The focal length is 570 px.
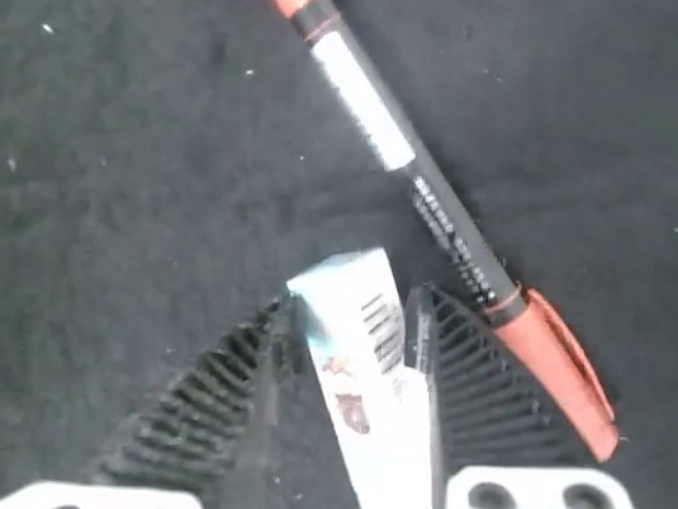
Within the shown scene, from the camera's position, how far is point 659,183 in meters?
0.141

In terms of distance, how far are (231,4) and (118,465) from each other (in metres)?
0.114

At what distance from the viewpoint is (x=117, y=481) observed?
0.084 m

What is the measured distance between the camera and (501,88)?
0.459 feet

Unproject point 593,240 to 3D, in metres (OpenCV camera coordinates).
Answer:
(0.066, -0.004, 0.146)

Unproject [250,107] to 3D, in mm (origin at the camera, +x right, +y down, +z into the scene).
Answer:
(-24, -40, 155)

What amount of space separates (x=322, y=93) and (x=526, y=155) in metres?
0.056

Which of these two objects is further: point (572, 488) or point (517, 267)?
point (517, 267)

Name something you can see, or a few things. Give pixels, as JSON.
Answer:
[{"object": "printed label", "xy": [364, 376]}]

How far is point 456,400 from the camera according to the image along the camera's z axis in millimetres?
96

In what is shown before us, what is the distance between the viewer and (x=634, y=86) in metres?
0.130

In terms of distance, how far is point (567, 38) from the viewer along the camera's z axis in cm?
13.4

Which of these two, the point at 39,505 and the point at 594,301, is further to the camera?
the point at 594,301

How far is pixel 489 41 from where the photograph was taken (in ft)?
0.444

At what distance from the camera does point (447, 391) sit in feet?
0.321

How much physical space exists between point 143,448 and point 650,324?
0.424ft

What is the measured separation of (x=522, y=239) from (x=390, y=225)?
36mm
